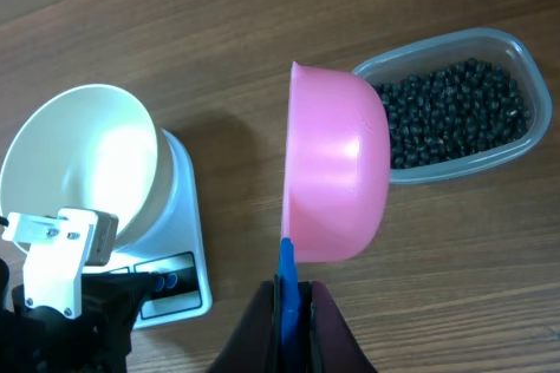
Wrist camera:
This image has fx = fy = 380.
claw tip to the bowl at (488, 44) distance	12.7 inches
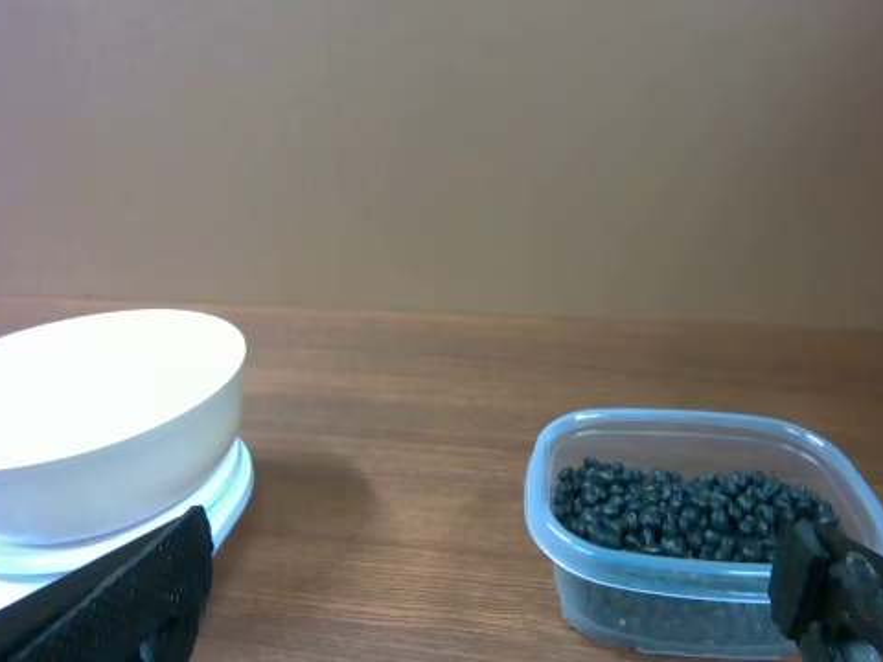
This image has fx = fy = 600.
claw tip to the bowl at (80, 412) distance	15.2 inches
